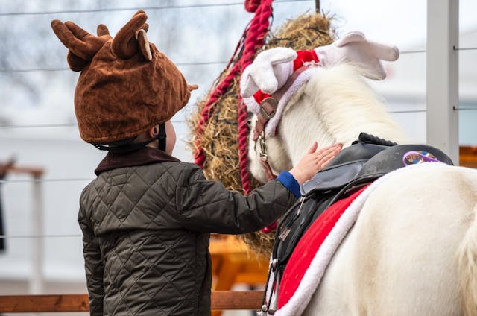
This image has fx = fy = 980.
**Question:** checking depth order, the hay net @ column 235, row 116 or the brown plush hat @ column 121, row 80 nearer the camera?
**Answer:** The brown plush hat.

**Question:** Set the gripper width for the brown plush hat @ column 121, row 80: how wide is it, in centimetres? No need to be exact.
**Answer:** 25 centimetres.

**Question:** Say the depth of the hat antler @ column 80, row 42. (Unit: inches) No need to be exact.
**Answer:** 90 inches.

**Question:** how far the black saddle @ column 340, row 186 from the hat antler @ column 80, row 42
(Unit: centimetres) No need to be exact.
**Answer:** 71 centimetres.

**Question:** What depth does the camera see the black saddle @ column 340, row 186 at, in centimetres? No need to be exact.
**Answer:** 205 centimetres.

